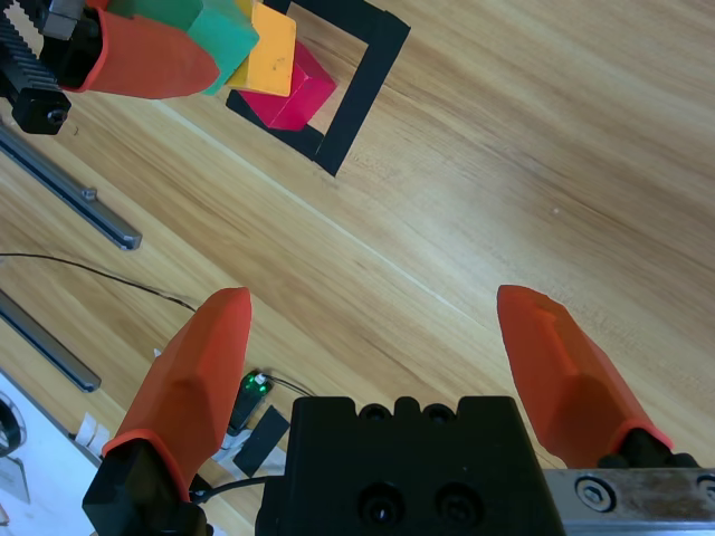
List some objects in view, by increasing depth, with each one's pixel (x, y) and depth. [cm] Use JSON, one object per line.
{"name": "metal rail", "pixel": [611, 501], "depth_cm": 7.0}
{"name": "green cube", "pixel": [220, 28], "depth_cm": 18.8}
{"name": "yellow cube", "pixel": [267, 68], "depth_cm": 23.0}
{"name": "red cube", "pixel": [312, 86], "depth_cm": 26.0}
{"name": "black square tape outline", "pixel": [384, 35], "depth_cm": 26.4}
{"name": "black electronic device", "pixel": [254, 388], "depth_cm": 36.5}
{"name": "metal rail", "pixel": [85, 201], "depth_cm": 38.9}
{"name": "metal rail", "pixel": [11, 313], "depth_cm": 48.3}

